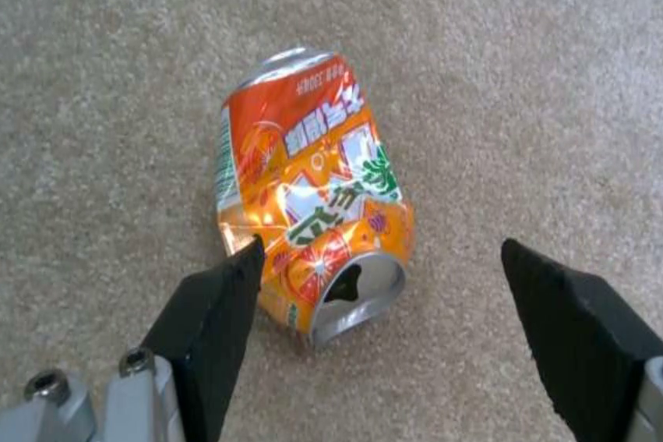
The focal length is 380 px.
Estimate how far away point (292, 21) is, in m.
0.244
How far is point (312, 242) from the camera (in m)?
0.165
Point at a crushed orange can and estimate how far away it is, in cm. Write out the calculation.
Position in the image: (313, 195)
Endpoints: (220, 232), (389, 160)
Apparent size = sqrt((389 - 220)^2 + (232 - 160)^2) = 184 px
True size: about 8.5 cm
Distance = focal length * true size / apparent size = 380 * 8.5 / 184 = 17.6 cm
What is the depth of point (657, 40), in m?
0.321
